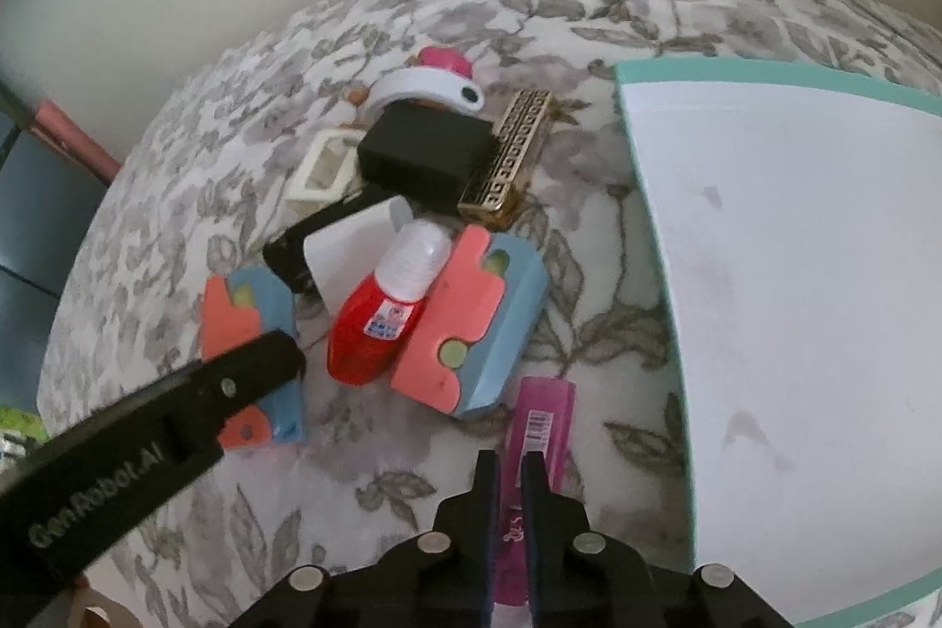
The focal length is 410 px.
[request] Pretend the robot grabs the red glue bottle at (376,318) and brings it to the pink lighter at (544,400). Does the gripper carry it left or right in the frame?
[reply] right
[request] Does the red glue bottle at (376,318) measure wider than 0.4 inches? Answer yes or no.
[reply] yes
